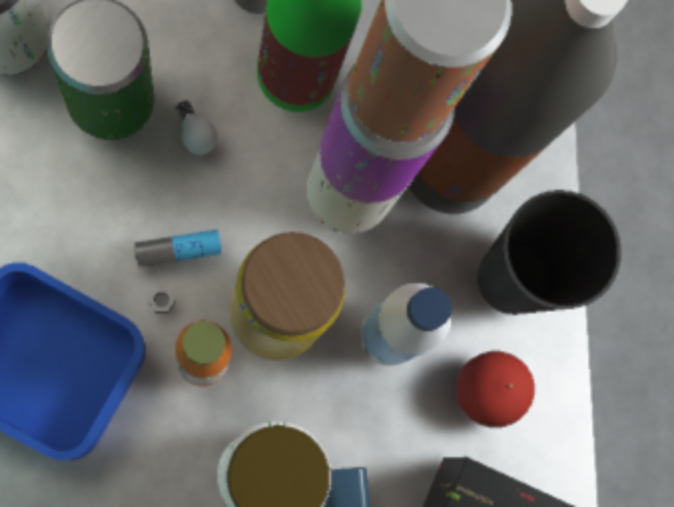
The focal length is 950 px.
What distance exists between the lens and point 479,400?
0.76 m

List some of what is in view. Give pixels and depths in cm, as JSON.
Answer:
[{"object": "can", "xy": [427, 40], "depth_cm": 50.1}, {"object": "bulb", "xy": [196, 130], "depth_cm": 79.9}, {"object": "bottle", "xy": [527, 88], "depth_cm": 61.1}]

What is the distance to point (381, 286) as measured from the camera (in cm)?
82.4

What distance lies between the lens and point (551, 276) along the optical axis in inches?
32.95

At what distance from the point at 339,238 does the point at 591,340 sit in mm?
1043

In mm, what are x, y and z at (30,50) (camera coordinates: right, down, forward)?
(-250, -163, 793)

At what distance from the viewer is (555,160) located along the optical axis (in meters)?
0.87

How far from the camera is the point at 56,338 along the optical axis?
0.77 meters

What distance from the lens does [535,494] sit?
0.73 meters

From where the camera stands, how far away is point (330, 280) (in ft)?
2.20

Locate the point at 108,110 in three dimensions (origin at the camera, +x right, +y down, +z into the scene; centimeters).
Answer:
(-17.7, -10.9, 74.9)

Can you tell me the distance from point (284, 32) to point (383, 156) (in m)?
0.16

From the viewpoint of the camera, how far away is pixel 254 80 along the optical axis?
84.7cm
